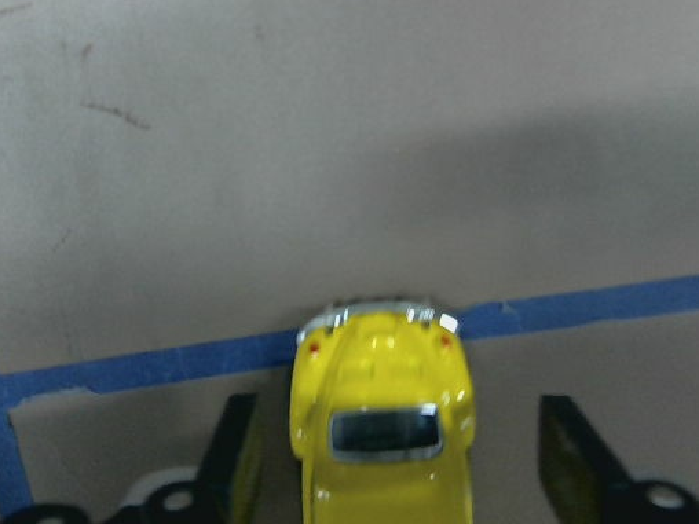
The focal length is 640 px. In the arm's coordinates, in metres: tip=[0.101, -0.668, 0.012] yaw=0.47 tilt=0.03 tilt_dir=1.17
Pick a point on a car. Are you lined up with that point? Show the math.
Car: pixel (381, 403)
Going straight down, the gripper lands at: (397, 425)
Gap right in the picture: about -0.005 m
Gap up in the picture: about 0.010 m
Picture right, in the arm's axes = (cos(yaw), sin(yaw)) = (cos(0.47), sin(0.47)) = (0.892, 0.453)
Picture up, in the arm's axes = (-sin(yaw), cos(yaw)) = (-0.453, 0.892)
Move = gap right * picture right + gap up * picture up = -0.005 * (0.892, 0.453) + 0.010 * (-0.453, 0.892) = (-0.009, 0.007) m
New position = tip + move = (0.101, -0.668) + (-0.009, 0.007) = (0.092, -0.661) m
Length of the move = sqrt((-0.009)^2 + 0.007^2) = 0.011 m
Lined up (within 0.02 m)? 0.011 < 0.02, so yes
